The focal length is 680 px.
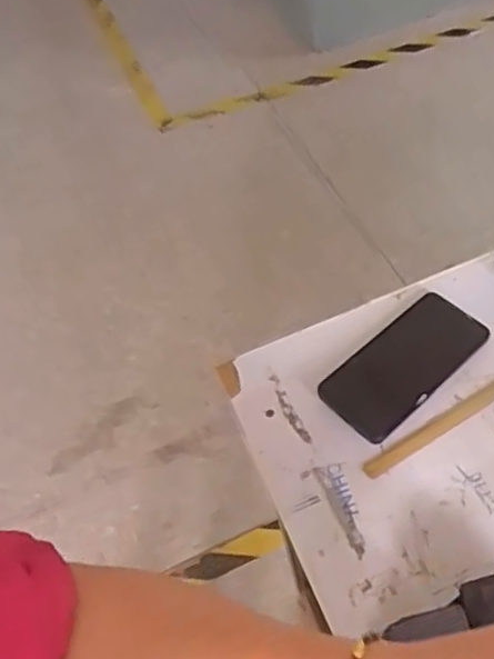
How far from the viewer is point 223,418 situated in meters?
1.486

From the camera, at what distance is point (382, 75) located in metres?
2.189

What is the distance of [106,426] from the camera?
1536mm

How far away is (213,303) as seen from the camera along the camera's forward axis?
1740mm

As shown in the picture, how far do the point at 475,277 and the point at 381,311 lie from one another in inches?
4.28

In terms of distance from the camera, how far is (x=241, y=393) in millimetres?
638

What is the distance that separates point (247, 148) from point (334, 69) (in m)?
0.624

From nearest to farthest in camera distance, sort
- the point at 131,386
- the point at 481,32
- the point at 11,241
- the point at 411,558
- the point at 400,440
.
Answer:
the point at 411,558 → the point at 400,440 → the point at 131,386 → the point at 11,241 → the point at 481,32

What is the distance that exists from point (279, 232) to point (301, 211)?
0.083 meters

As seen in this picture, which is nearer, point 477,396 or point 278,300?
point 477,396

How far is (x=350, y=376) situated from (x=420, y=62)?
2.027 metres

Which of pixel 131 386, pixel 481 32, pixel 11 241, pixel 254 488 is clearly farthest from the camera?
pixel 481 32

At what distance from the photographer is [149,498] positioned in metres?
1.484

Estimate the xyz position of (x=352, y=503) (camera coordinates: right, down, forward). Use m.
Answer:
(0.089, 0.145, 0.563)

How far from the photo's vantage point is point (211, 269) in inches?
72.19

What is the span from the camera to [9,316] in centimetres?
188.1

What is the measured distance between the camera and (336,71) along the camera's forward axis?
240.7cm

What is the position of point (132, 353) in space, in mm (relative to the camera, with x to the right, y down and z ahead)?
(-281, 60, 1744)

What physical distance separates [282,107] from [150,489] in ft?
3.803

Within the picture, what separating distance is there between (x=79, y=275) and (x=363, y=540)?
1.532 metres

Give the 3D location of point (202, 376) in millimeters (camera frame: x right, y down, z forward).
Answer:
(-95, 103, 1539)

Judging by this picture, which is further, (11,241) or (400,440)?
(11,241)
